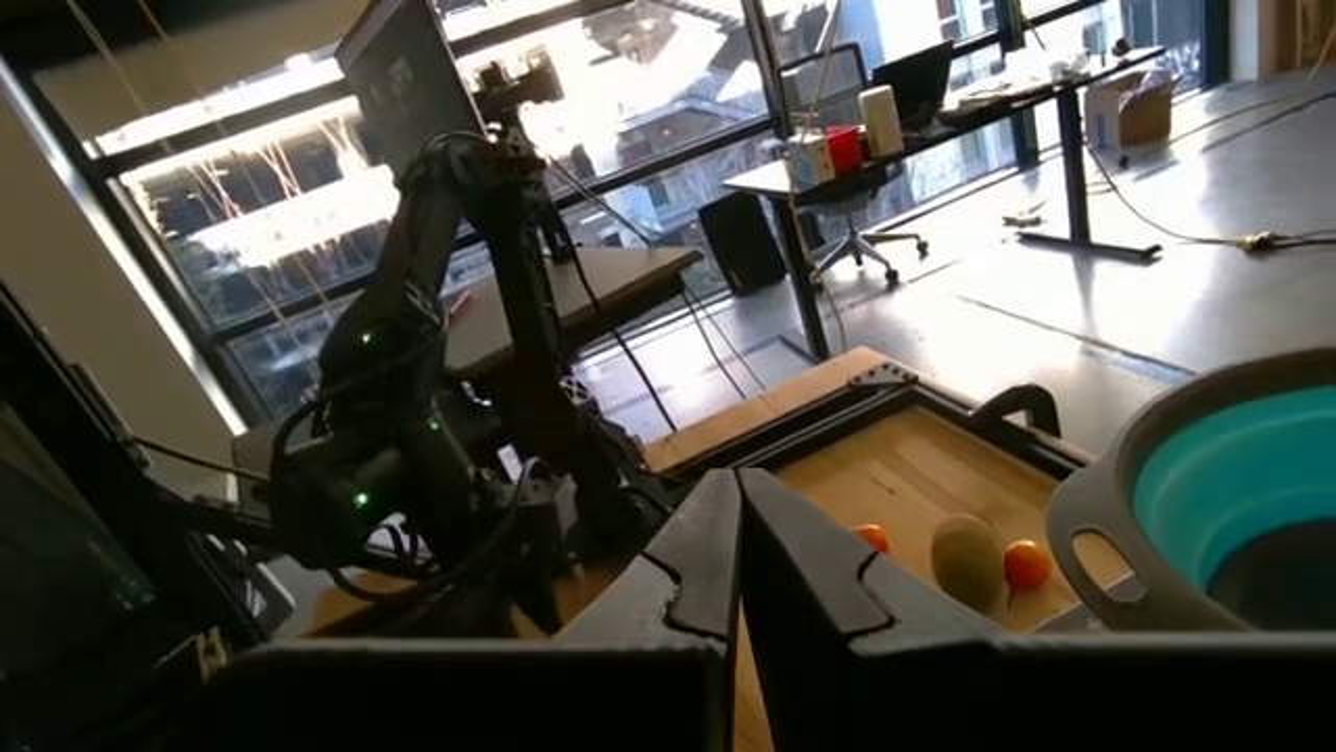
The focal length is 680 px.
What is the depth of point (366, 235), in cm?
351.2
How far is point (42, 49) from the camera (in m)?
2.963
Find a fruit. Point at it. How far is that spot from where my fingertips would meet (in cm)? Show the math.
Where the fingertips would meet: pixel (747, 490), depth ≈ 10.9 cm
Fruit: pixel (1028, 562), depth ≈ 48.6 cm
Ahead = object depth − fingertip depth = 48.6 − 10.9 = 37.7 cm
Right of the fingertips ≈ 24.0 cm
Down from the fingertips ≈ 11.7 cm
Distance = √(ahead² + right² + down²) = √(37.7² + 24.0² + 11.7²) = 46.2 cm
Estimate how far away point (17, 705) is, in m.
1.377
